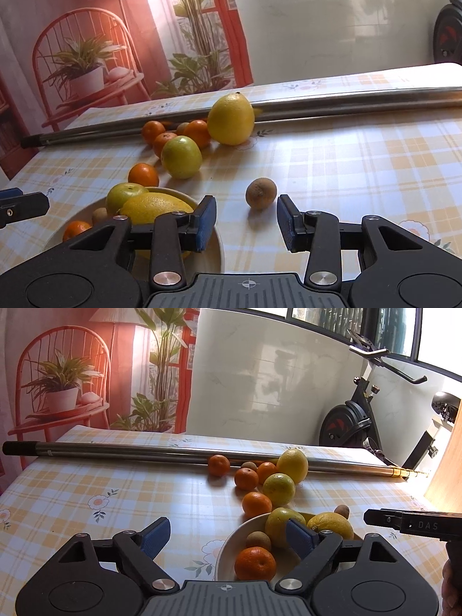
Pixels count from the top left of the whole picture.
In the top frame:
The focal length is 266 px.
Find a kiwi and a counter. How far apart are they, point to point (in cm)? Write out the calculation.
Kiwi: pixel (260, 193), depth ≈ 22.2 cm
Counter: pixel (383, 175), depth ≈ 22.4 cm
Difference in the image plane ≈ 11.6 cm
Depth difference = 22.4 - 22.2 = 0.2 cm
Total distance = √(difference in the image plane² + depth difference²) = √(11.6² + 0.2²) = 11.6 cm
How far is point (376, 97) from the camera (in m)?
0.299
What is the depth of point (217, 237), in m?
0.189
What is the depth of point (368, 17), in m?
1.160
